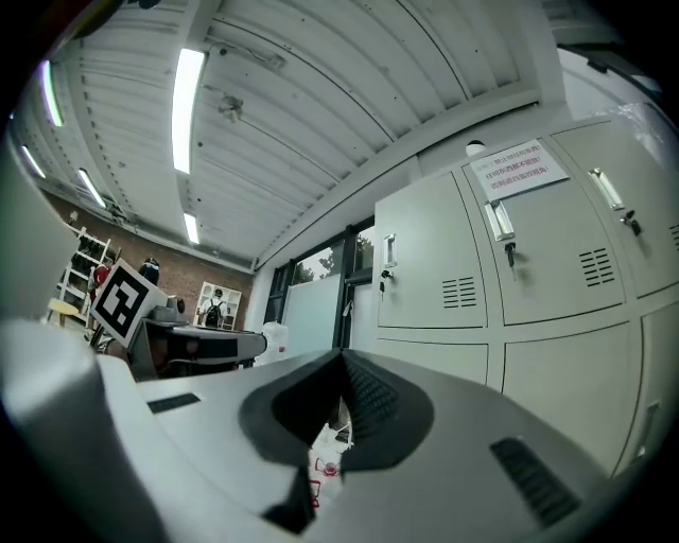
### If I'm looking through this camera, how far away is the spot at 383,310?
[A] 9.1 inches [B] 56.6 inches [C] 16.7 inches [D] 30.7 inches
[C] 16.7 inches

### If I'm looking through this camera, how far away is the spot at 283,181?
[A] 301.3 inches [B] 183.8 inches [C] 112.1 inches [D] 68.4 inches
[D] 68.4 inches

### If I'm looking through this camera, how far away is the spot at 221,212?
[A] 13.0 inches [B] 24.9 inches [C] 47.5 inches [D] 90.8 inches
[D] 90.8 inches

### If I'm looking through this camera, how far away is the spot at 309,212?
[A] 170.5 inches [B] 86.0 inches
[B] 86.0 inches

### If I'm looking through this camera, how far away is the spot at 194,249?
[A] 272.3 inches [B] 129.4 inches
[B] 129.4 inches

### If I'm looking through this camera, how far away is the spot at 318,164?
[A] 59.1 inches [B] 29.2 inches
[A] 59.1 inches

